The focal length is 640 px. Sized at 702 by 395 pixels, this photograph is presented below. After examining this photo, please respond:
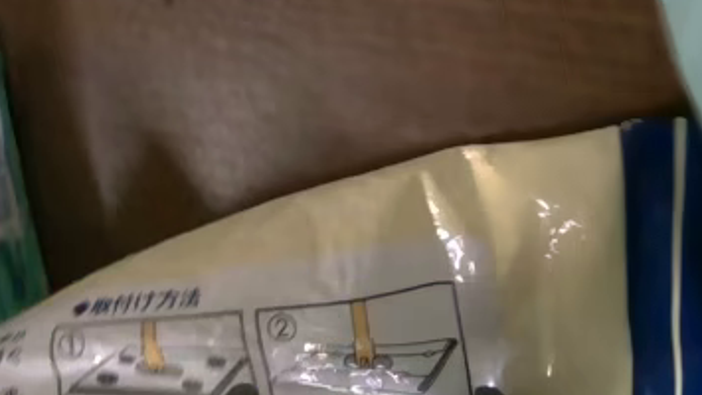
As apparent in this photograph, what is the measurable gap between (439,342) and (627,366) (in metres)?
0.025

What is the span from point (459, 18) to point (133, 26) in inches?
2.48

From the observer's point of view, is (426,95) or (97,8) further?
(97,8)

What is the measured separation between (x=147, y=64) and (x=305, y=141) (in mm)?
36

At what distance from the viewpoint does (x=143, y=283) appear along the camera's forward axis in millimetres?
105

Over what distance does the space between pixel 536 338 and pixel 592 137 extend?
2.8 cm

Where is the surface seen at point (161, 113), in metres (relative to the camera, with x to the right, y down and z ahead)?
(-0.036, -0.016, 0.122)

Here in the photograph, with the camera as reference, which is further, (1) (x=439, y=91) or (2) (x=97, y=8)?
(2) (x=97, y=8)

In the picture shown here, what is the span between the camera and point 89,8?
0.400ft

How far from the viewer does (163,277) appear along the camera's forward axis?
0.340ft

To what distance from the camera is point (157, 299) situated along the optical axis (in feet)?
0.335

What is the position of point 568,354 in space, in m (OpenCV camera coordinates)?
(0.029, 0.021, 0.086)

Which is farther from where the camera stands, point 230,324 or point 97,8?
point 97,8

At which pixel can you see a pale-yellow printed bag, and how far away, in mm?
(333, 324), 94 mm

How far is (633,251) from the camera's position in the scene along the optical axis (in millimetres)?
81

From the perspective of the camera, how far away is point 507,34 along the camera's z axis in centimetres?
8.6

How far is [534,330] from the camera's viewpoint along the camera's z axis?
87 mm

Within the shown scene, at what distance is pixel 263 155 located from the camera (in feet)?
0.374
